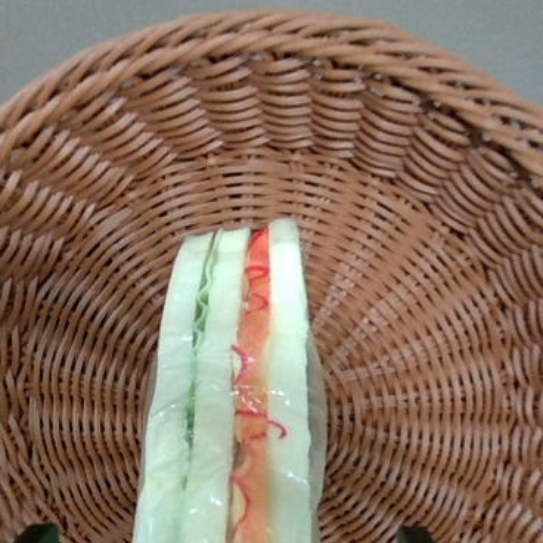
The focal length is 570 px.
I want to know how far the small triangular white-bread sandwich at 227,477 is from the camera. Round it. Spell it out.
Sixteen centimetres

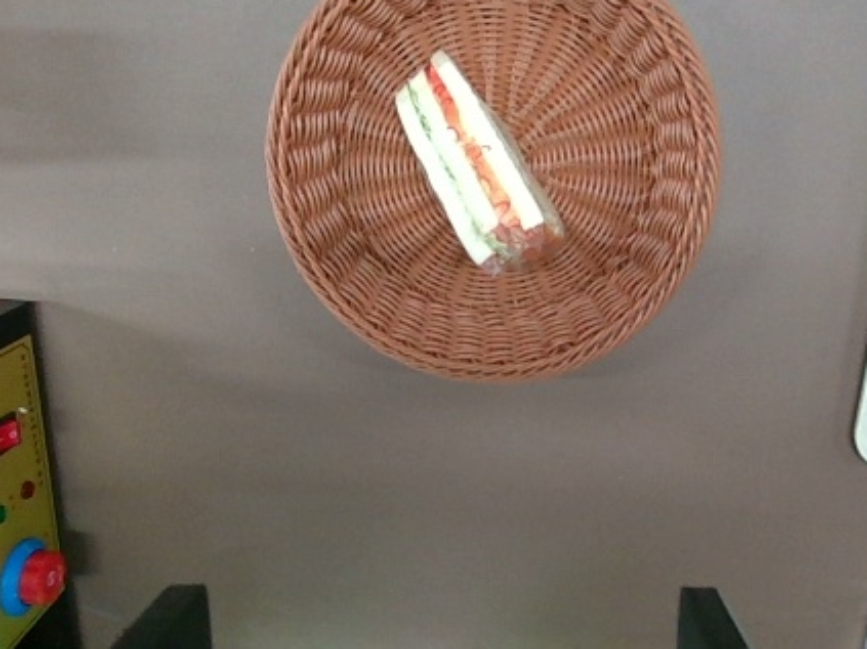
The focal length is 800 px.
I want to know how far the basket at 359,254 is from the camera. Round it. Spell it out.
Fifty-seven centimetres

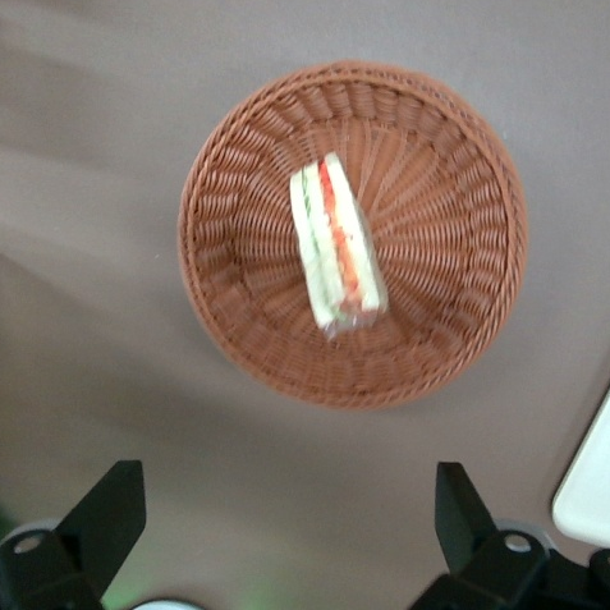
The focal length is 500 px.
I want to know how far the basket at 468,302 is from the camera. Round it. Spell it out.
Forty-five centimetres

